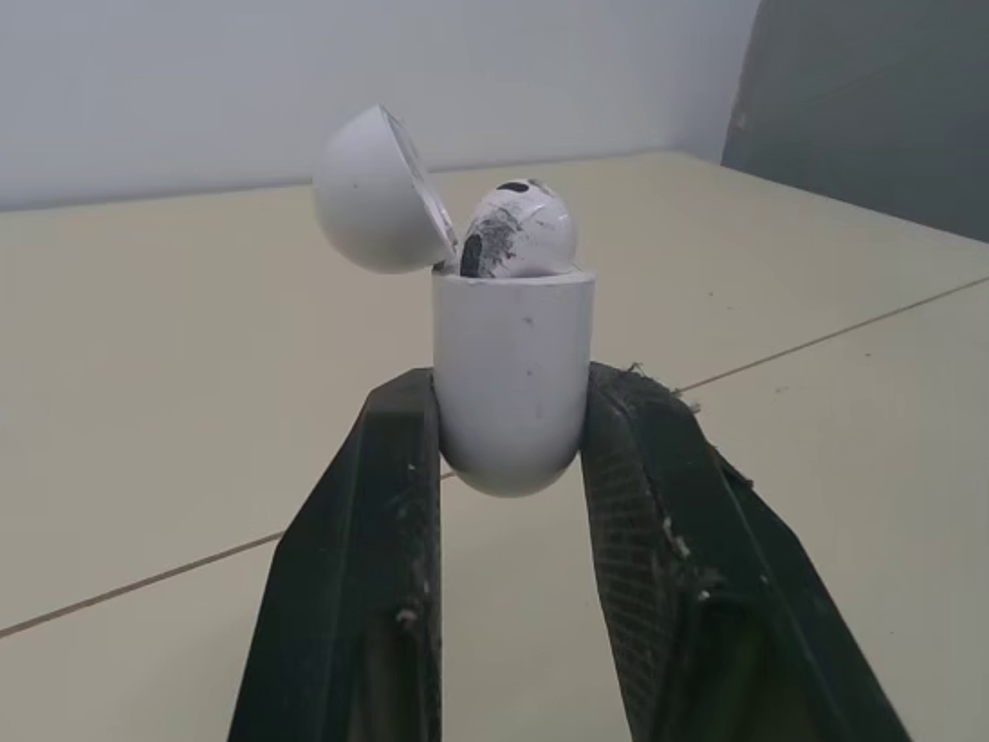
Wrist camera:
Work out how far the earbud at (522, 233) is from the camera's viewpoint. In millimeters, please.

82 mm from the camera.

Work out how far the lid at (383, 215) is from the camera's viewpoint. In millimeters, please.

83 mm from the camera.

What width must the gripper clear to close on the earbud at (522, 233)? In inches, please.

It measures about 0.5 in.

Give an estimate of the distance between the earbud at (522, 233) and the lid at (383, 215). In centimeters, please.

Roughly 1.6 cm.

